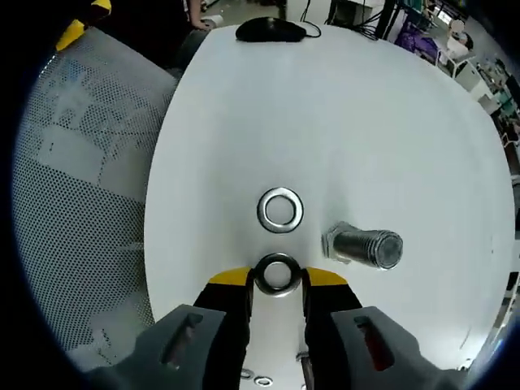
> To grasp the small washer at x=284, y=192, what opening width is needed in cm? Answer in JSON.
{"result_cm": 3.7}
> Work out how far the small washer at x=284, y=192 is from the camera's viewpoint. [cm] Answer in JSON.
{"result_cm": 13.8}
